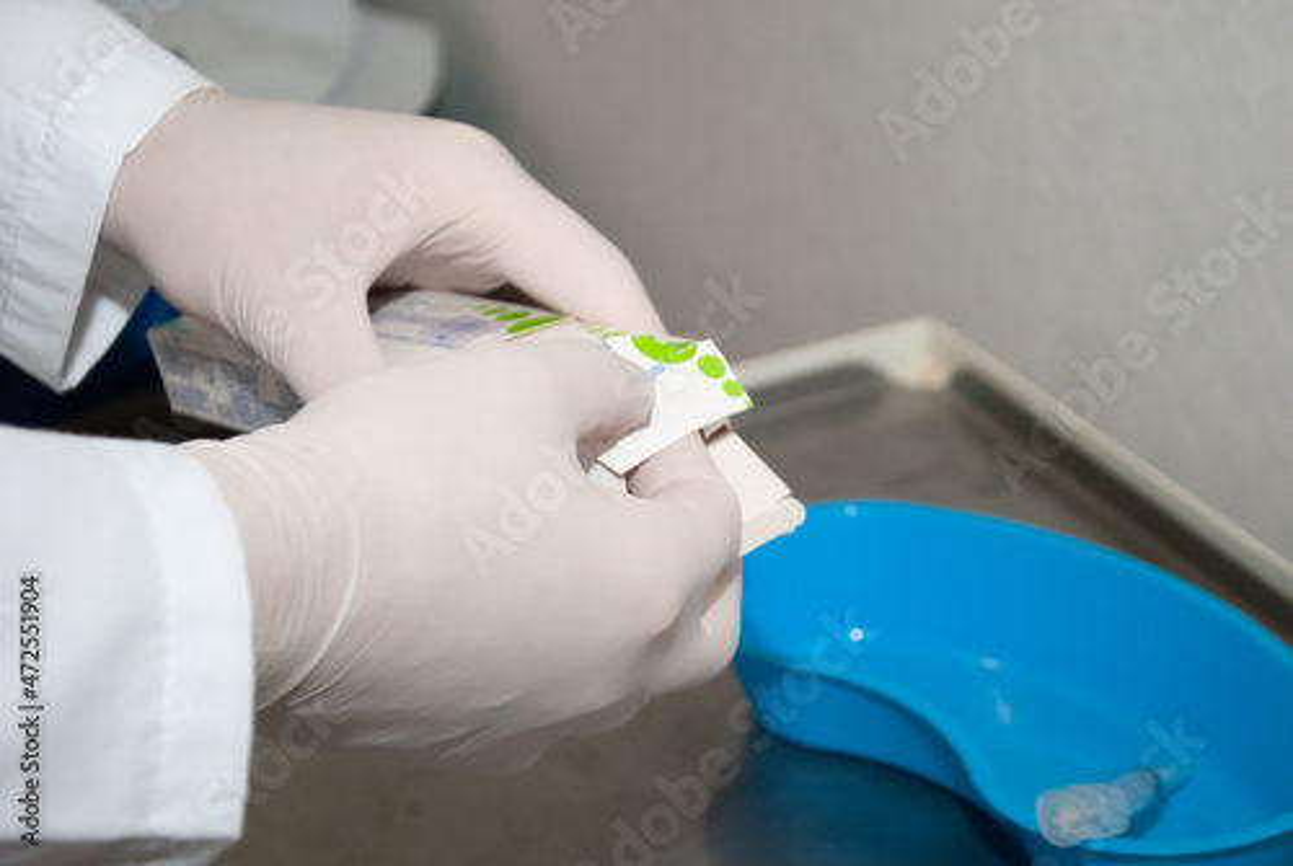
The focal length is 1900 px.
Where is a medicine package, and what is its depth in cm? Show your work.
Position in the image: (490, 321)
Opposite edges: (148, 337), (790, 492)
Apparent size = √((790 - 148)² + (492 - 337)²) = 660 px
True size ≈ 17.5 cm
Depth = focal length × true size / apparent size = 1900 × 17.5 / 660 = 50.4 cm
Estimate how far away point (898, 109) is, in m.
0.672
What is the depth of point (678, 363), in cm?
48.6
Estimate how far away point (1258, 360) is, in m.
0.555
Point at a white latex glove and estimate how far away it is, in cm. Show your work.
Position in the image: (347, 226)
Opposite edges: (109, 200), (632, 267)
Apparent size = √((632 - 109)² + (267 - 200)²) = 527 px
True size ≈ 14.3 cm
Depth = focal length × true size / apparent size = 1900 × 14.3 / 527 = 51.6 cm
